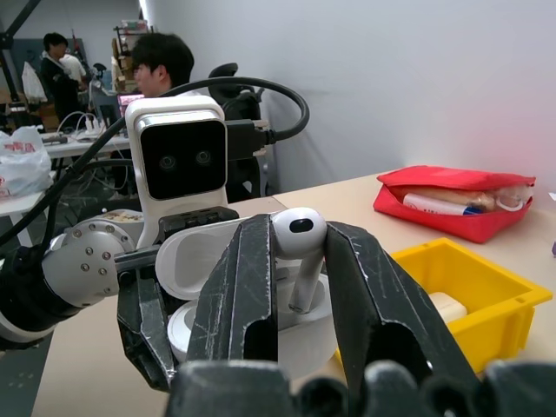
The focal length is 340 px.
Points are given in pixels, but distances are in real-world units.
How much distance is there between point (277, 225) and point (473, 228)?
1.704 feet

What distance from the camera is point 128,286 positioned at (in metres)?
0.128

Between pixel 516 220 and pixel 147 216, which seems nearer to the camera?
pixel 147 216

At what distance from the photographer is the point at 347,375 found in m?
0.074

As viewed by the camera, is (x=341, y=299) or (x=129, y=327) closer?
(x=341, y=299)

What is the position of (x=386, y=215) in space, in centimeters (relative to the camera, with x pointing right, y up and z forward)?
(20.7, -1.4, 65.0)

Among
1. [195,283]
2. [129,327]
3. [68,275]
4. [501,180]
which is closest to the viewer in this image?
[129,327]

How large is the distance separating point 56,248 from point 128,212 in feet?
0.181

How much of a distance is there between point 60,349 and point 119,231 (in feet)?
0.742

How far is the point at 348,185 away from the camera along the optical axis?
81.8 centimetres

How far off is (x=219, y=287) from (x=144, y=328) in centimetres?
5.6

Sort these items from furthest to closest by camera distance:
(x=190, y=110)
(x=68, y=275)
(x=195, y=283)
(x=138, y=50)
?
(x=138, y=50) → (x=68, y=275) → (x=190, y=110) → (x=195, y=283)

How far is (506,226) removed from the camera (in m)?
0.540

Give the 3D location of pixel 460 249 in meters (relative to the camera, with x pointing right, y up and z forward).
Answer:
(0.197, -0.045, 0.367)

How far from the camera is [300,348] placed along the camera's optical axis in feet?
0.357

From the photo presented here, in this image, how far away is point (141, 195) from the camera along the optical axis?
166 mm

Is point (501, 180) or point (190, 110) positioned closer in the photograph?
point (190, 110)

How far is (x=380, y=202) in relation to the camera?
0.658 m

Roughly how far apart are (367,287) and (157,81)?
1.248m

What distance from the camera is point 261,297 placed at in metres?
0.062

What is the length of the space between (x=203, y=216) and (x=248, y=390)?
134 millimetres

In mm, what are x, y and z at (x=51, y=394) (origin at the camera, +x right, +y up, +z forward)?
(-202, -168, 303)

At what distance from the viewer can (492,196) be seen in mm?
534
